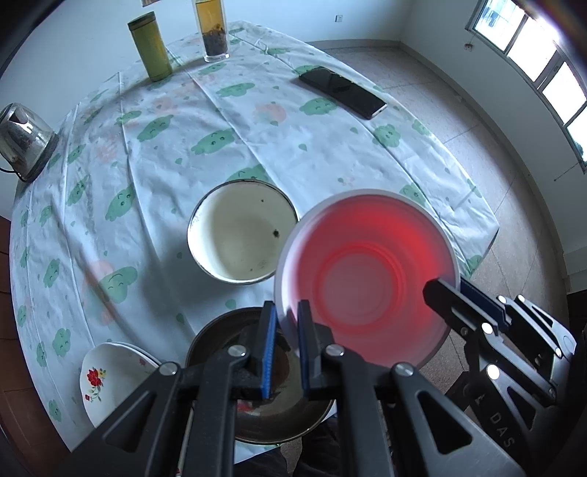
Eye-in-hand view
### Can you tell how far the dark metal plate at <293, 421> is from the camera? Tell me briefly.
0.159 meters or so.

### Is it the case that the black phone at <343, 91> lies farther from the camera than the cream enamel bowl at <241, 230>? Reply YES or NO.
YES.

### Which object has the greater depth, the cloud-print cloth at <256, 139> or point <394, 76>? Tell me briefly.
point <394, 76>

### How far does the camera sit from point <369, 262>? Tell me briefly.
0.164 meters.

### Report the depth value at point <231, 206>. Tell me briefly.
About 0.237 meters from the camera.

